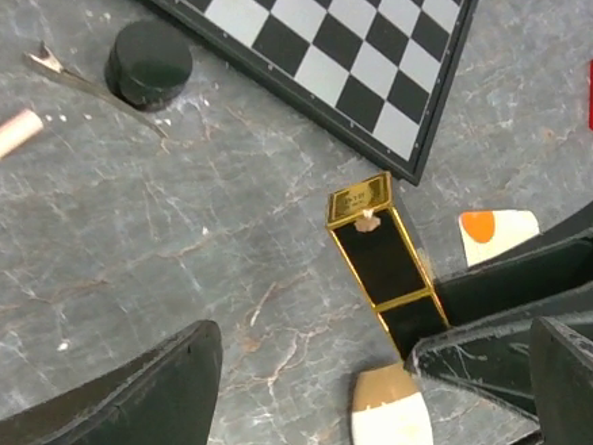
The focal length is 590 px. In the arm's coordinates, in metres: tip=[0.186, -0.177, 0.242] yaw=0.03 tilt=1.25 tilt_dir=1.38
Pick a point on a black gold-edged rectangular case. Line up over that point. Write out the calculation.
Black gold-edged rectangular case: pixel (385, 257)
Spot straight below the gripper: (151, 392)
Offset right in the picture: about 0.021 m
Offset up in the picture: about 0.029 m
Picture right, in the arm's axes = (cos(yaw), sin(yaw)) = (cos(0.03), sin(0.03)) = (1.000, 0.030)
Picture up, in the arm's axes = (-sin(yaw), cos(yaw)) = (-0.030, 1.000)
Move = offset right * picture right + offset up * picture up = 0.021 * (1.000, 0.030) + 0.029 * (-0.030, 1.000) = (0.020, 0.030) m
Goal = tip + move = (0.186, -0.177) + (0.020, 0.030) = (0.206, -0.147) m
Distance to move = sqrt(0.020^2 + 0.030^2) = 0.036 m
Lined up before the move (within 0.02 m)? 0.036 >= 0.02, so no
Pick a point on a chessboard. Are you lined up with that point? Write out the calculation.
Chessboard: pixel (344, 22)
Spot straight below the gripper: (151, 392)
Offset right in the picture: about 0.106 m
Offset up in the picture: about 0.280 m
Picture right, in the arm's axes = (cos(yaw), sin(yaw)) = (cos(0.03), sin(0.03)) = (1.000, 0.030)
Picture up, in the arm's axes = (-sin(yaw), cos(yaw)) = (-0.030, 1.000)
Move = offset right * picture right + offset up * picture up = 0.106 * (1.000, 0.030) + 0.280 * (-0.030, 1.000) = (0.098, 0.283) m
Goal = tip + move = (0.186, -0.177) + (0.098, 0.283) = (0.284, 0.106) m
Distance to move = sqrt(0.098^2 + 0.283^2) = 0.299 m
Lined up (within 0.02 m)? 0.299 >= 0.02, so no
